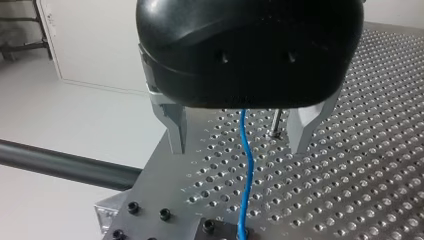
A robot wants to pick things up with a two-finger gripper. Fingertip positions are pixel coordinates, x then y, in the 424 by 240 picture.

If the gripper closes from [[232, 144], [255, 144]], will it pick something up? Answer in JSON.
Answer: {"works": true}

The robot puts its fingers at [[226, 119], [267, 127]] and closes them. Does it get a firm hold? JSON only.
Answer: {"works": false, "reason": "slips"}

